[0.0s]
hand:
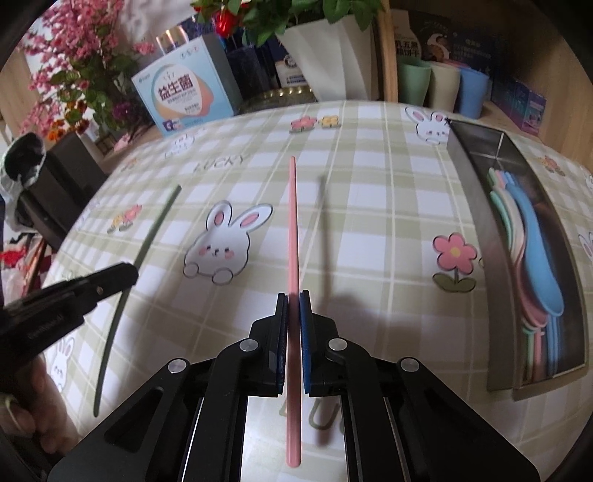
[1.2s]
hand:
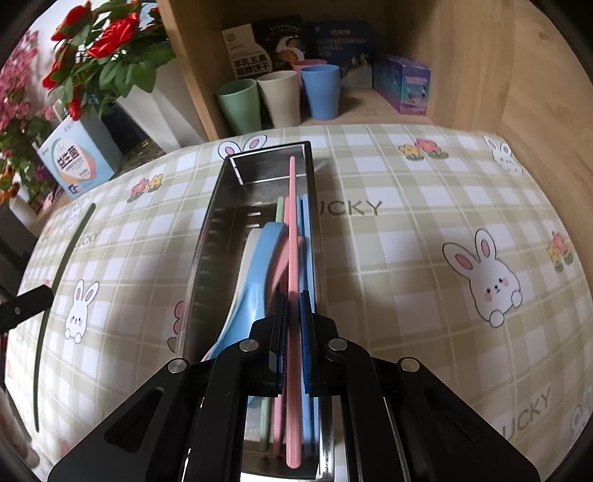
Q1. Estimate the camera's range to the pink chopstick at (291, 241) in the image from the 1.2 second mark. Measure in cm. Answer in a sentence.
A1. The z-distance from the camera to the pink chopstick at (291, 241) in the image from the 1.2 second mark is 15.3 cm.

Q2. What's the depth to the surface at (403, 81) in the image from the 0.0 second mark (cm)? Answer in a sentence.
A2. The surface at (403, 81) in the image from the 0.0 second mark sits 28.1 cm from the camera.

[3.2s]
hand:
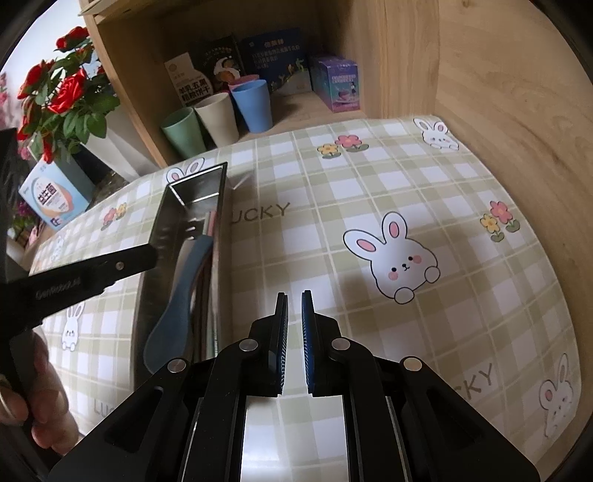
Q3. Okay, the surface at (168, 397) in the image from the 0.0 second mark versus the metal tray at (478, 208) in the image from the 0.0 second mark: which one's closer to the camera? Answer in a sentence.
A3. Depth-wise, of the surface at (168, 397) in the image from the 0.0 second mark and the metal tray at (478, 208) in the image from the 0.0 second mark, the nearer is the surface at (168, 397) in the image from the 0.0 second mark.

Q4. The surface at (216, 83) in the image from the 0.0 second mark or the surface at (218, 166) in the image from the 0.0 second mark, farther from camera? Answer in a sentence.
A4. Of the surface at (216, 83) in the image from the 0.0 second mark and the surface at (218, 166) in the image from the 0.0 second mark, the one sitting further away is the surface at (216, 83) in the image from the 0.0 second mark.

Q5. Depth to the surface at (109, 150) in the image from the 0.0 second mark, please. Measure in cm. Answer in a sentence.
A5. Measured from the camera, the surface at (109, 150) in the image from the 0.0 second mark is 83.1 cm away.

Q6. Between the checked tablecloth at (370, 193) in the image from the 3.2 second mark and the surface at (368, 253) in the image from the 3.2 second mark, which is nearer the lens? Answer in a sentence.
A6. Weighing the surface at (368, 253) in the image from the 3.2 second mark against the checked tablecloth at (370, 193) in the image from the 3.2 second mark for camera distance, the nearer is the surface at (368, 253) in the image from the 3.2 second mark.

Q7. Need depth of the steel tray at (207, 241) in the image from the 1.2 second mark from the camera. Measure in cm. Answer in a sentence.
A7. The steel tray at (207, 241) in the image from the 1.2 second mark is at a depth of 17.6 cm.

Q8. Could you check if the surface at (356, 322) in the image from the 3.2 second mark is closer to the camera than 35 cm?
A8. Yes

